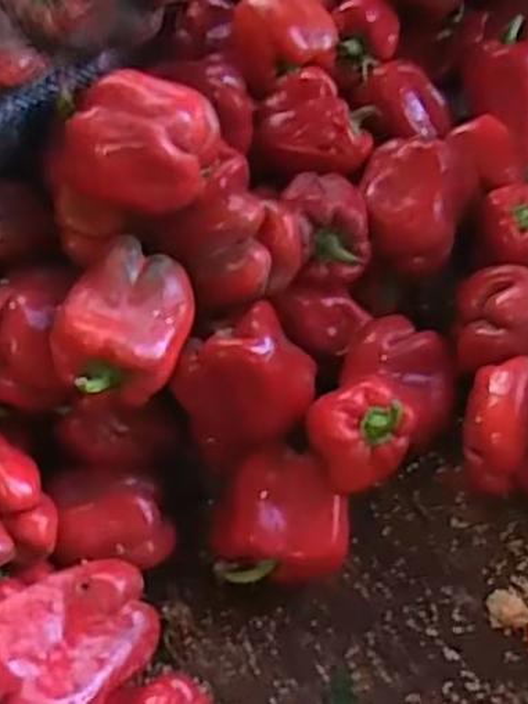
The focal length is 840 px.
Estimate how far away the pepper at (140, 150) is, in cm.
63.0
